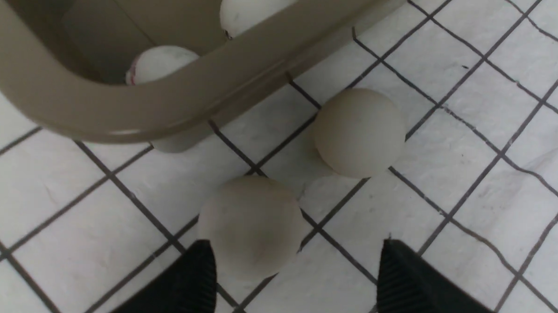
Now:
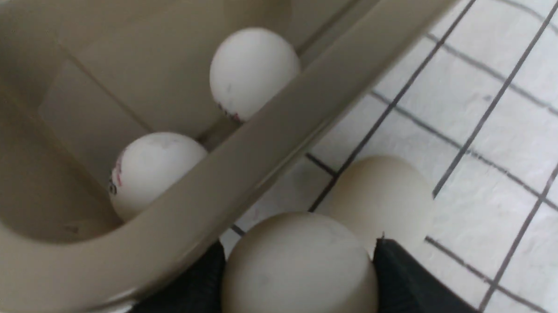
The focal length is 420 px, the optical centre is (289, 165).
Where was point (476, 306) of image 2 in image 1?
[430, 231]
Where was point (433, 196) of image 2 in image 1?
[405, 138]
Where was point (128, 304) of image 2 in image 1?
on the gripper
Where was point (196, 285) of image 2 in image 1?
on the gripper
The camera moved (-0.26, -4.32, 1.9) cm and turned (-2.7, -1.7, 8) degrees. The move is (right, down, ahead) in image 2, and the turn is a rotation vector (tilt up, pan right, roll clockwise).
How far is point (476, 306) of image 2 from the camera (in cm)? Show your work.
Same point in image 1: (430, 231)
Lens distortion: small
Without the rotation = (430, 231) rotated by (2.7, 1.7, -8) degrees = (450, 190)
Shift in y = 190 - 306 = -116 px
Pixels from centre = 190 - 165 = 25 px
Depth = (focal length * move down - pixels from centre * move ahead) / shift = (420 * (-4.32) - 25 * 1.9) / (-116) = (-1814.4 - 47.5) / (-116) = -1861.9 / (-116) = 16.1 cm
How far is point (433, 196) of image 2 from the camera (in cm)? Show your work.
Same point in image 1: (405, 138)
Lens distortion: small
Without the rotation = (405, 138) rotated by (2.7, 1.7, -8) degrees = (413, 101)
Shift in y = 101 - 196 = -95 px
Pixels from centre = 101 - 165 = -64 px
Depth = (focal length * move down - pixels from centre * move ahead) / shift = (420 * (-4.32) - (-64) * 1.9) / (-95) = (-1814.4 - (-121.6)) / (-95) = -1692.8 / (-95) = 17.8 cm
